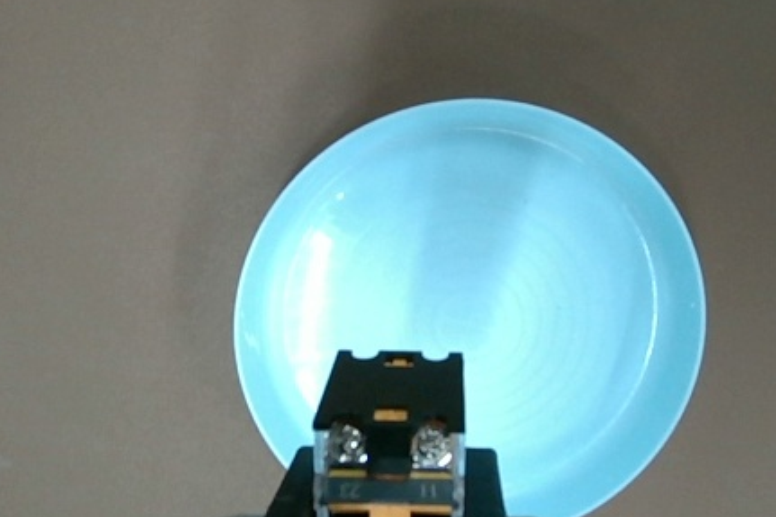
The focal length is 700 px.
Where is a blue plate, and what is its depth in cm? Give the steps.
Pixel: (487, 229)
Endpoints: (250, 249), (702, 350)
Size in the image = sqrt((702 - 250)^2 + (350 - 249)^2) = 463 px
True size ≈ 18.0 cm
Depth = focal length * true size / size in the image = 700 * 18.0 / 463 = 27.2 cm
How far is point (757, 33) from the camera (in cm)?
26.8
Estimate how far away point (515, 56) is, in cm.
26.6
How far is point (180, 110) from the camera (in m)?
0.264
